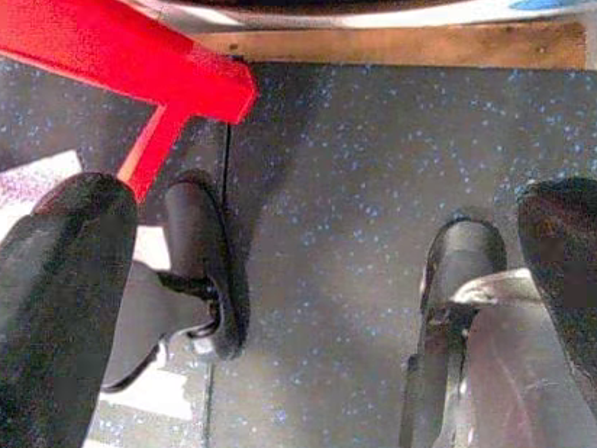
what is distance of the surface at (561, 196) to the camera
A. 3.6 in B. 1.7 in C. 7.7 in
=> A. 3.6 in
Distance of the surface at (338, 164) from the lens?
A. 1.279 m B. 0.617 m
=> B. 0.617 m
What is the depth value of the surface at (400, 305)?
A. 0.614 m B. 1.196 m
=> A. 0.614 m
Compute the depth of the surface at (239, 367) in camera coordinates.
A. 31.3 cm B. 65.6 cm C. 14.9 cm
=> B. 65.6 cm
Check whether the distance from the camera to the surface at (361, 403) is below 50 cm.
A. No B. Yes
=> A. No
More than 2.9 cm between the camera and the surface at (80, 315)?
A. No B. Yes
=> B. Yes
